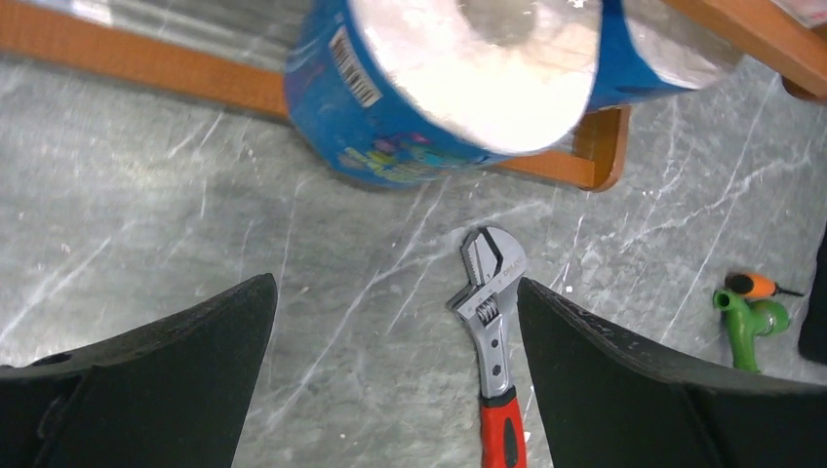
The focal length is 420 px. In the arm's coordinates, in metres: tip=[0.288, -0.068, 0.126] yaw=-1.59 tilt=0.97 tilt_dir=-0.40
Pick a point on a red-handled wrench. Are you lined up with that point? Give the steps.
Red-handled wrench: at (493, 293)
Where the gripper would land if lowered straight down: (311, 263)
Gap right in the image: about 0.123 m
Gap up in the image: about -0.024 m
Image right, in the arm's axes = (cos(yaw), sin(yaw)) = (cos(-1.59), sin(-1.59)) = (-0.019, -1.000)
Image up, in the arm's axes = (-sin(yaw), cos(yaw)) = (1.000, -0.019)
Move = gap right * image right + gap up * image up = 0.123 * (-0.019, -1.000) + (-0.024) * (1.000, -0.019) = (-0.026, -0.123) m
Target = tip + move = (0.288, -0.068) + (-0.026, -0.123) = (0.262, -0.191) m
Distance to move = sqrt((-0.026)^2 + (-0.123)^2) = 0.126 m
Lined up (within 0.02 m)? 0.126 >= 0.02, so no
